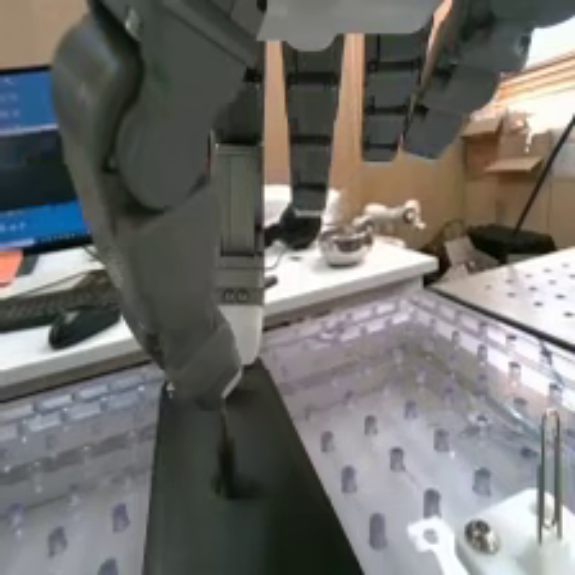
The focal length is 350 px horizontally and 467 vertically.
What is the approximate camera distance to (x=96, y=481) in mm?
178

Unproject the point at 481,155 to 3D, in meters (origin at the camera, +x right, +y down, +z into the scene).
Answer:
(1.567, -0.814, 2.882)

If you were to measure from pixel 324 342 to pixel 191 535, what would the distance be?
0.554 ft

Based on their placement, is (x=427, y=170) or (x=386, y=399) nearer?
(x=386, y=399)

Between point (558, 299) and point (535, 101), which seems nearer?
point (558, 299)

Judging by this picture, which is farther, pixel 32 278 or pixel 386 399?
pixel 32 278

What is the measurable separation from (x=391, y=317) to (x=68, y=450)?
0.246 m

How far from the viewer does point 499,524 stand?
119 mm

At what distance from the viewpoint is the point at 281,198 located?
1.006m

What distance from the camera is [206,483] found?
0.150 m

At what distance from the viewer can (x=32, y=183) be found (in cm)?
81.7

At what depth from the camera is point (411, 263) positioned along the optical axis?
68.5cm

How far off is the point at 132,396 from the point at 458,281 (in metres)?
0.314

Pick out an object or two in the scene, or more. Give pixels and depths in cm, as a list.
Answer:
- black plate [245,540]: 12.5 cm

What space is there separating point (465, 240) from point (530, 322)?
2.408 metres

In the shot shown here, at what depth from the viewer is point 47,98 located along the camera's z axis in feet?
2.665

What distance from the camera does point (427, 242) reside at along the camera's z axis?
302.9cm

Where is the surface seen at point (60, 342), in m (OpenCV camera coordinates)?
(-0.351, 0.065, 0.530)
